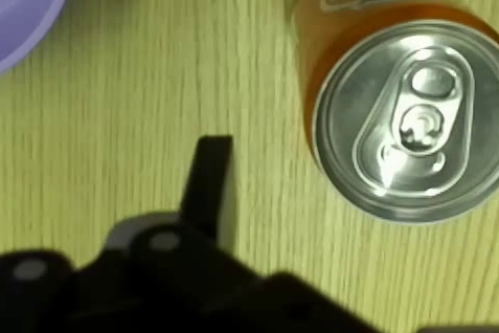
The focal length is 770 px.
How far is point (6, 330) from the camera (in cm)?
9.6
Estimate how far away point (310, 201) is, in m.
0.30
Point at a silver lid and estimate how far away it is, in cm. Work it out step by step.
Location: (423, 97)
Endpoints: (408, 221), (433, 21)
Size in the image = sqrt((433 - 408)^2 + (221 - 21)^2) = 202 px
Actual size ≈ 5.0 cm
Distance from the camera = focal length * actual size / size in the image = 770 * 5.0 / 202 = 19.1 cm
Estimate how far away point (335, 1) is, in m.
0.21
